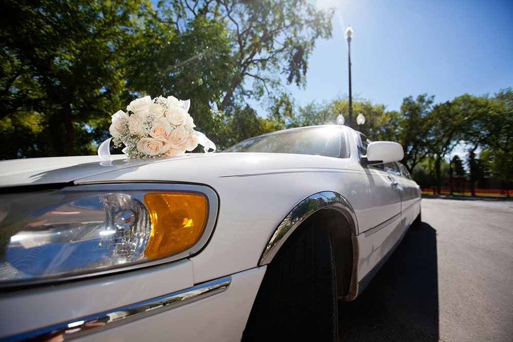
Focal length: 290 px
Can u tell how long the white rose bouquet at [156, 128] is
11.0 inches

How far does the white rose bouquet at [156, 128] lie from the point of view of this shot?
29.7 inches

